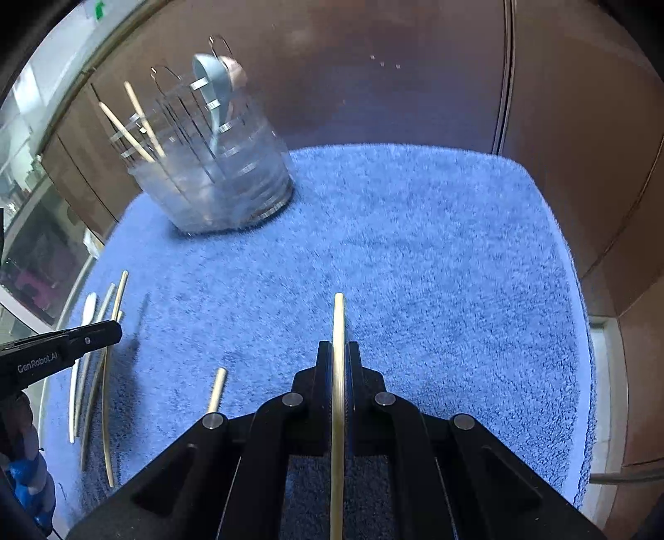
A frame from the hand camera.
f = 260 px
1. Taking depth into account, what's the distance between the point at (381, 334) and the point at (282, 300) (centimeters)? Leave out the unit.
7.0
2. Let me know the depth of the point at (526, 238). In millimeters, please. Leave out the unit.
161
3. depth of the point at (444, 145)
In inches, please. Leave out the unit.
9.5
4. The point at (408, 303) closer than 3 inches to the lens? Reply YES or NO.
NO.
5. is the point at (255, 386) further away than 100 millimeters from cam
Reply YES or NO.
YES.
